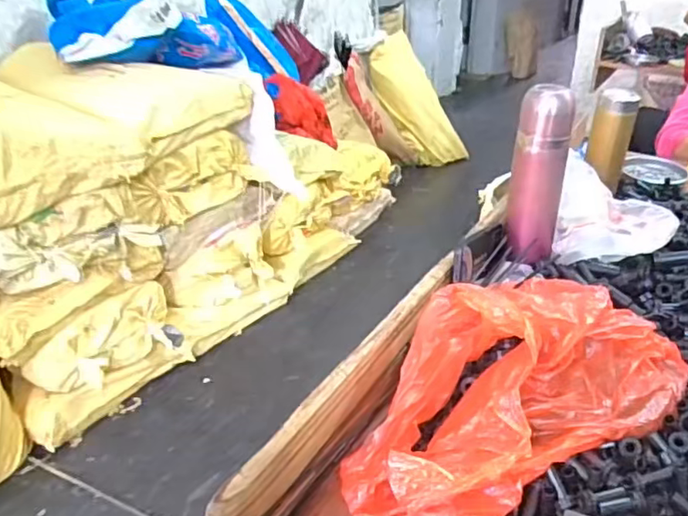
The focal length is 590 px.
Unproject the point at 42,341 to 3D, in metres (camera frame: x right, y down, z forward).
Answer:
(-0.690, 0.205, 1.484)

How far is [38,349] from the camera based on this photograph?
58.52 inches

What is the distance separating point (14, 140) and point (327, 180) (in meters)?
1.190

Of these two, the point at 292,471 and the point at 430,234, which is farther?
the point at 430,234

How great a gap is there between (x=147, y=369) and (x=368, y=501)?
142.1 cm

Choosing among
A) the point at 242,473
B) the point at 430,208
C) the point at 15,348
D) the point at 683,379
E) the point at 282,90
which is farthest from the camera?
the point at 430,208

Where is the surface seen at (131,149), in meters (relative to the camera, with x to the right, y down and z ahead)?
(-0.474, -0.238, 1.490)

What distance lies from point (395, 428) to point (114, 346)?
1328 mm

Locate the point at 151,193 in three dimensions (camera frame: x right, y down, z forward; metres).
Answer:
(-0.481, -0.154, 1.646)

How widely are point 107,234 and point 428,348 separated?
1.224 metres

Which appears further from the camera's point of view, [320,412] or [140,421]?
[140,421]

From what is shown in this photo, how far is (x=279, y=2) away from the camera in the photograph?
8.844 feet

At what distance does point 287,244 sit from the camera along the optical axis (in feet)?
7.065

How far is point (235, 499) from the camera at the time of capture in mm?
401

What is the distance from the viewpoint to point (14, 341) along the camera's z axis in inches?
56.49

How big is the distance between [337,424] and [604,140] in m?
0.695

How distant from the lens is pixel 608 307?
532mm

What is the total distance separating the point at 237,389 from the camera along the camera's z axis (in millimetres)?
1879

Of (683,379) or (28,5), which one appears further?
(28,5)

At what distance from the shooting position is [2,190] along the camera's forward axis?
129.7 cm

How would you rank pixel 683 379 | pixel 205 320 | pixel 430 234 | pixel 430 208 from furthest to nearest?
pixel 430 208, pixel 430 234, pixel 205 320, pixel 683 379

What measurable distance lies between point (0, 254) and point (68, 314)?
23.4 cm

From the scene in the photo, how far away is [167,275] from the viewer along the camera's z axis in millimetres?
1773
